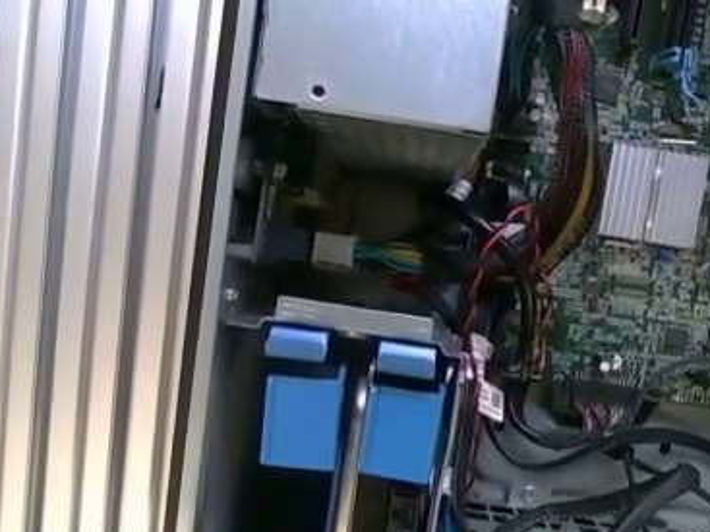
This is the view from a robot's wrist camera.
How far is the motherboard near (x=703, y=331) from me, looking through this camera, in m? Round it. 0.34 meters
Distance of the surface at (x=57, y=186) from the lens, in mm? 381 millimeters
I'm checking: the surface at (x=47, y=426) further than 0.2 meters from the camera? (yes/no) yes
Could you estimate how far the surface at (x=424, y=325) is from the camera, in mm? 210 millimeters
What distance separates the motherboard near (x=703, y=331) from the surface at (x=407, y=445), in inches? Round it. 8 inches
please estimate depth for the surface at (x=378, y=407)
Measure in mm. 211 millimeters
